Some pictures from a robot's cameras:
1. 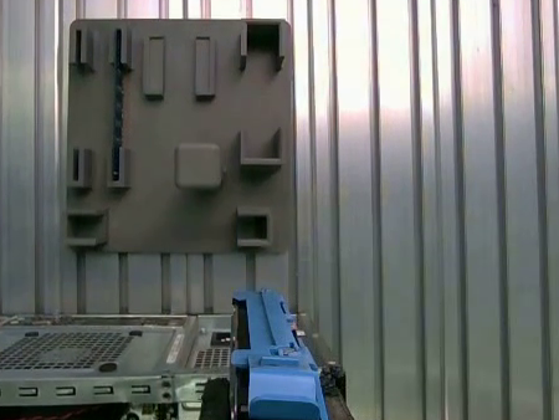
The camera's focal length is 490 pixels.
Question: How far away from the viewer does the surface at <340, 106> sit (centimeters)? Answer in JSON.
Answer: {"estimate_cm": 46.8}

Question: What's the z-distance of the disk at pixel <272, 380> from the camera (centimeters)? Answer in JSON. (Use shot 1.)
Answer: {"estimate_cm": 12.7}

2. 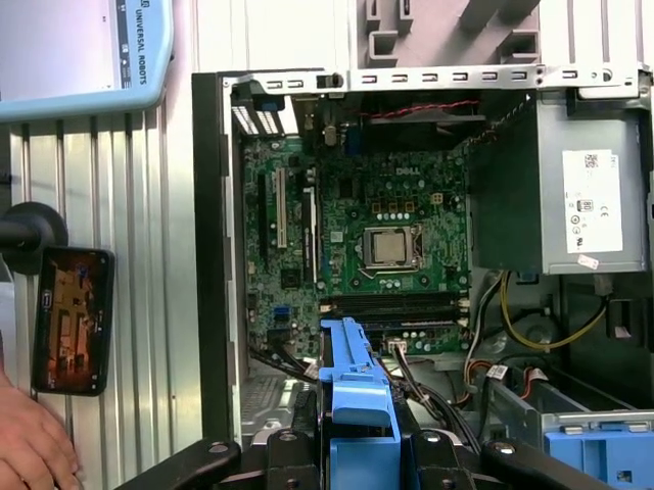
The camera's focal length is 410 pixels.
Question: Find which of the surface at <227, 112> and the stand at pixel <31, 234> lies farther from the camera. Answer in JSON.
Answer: {"estimate": "stand at pixel <31, 234>"}

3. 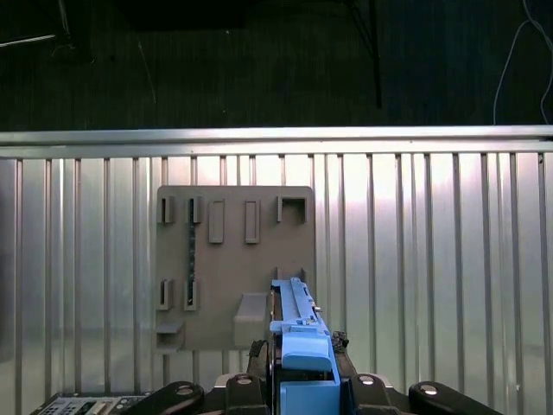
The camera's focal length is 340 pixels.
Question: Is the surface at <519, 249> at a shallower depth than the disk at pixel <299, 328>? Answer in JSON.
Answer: {"estimate": false}

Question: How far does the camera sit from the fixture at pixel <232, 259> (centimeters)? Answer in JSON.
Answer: {"estimate_cm": 44.8}

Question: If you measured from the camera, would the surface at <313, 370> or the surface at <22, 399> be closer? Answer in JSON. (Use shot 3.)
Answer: {"estimate": "surface at <313, 370>"}

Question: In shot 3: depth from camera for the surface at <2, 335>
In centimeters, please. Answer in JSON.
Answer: {"estimate_cm": 45.3}

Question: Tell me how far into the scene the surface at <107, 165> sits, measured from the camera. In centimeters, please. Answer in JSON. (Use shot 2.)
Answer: {"estimate_cm": 46.0}

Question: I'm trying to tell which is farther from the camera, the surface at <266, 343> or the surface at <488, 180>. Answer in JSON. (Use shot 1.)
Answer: {"estimate": "surface at <488, 180>"}

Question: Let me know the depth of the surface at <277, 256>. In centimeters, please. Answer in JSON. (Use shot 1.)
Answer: {"estimate_cm": 46.3}

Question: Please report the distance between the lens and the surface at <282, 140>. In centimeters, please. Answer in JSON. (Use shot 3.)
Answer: {"estimate_cm": 46.4}

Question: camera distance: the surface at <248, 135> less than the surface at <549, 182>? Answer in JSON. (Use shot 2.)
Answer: {"estimate": false}

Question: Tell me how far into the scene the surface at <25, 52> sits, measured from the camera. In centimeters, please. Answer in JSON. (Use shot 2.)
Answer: {"estimate_cm": 43.5}

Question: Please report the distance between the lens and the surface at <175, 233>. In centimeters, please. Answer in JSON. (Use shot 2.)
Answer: {"estimate_cm": 45.9}

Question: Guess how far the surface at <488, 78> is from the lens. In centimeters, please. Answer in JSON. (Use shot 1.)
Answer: {"estimate_cm": 48.1}

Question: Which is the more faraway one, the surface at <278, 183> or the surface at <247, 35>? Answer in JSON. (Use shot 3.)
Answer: {"estimate": "surface at <247, 35>"}

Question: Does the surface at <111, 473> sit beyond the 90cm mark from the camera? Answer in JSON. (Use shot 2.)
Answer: {"estimate": false}

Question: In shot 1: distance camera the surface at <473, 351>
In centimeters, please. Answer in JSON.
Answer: {"estimate_cm": 48.1}

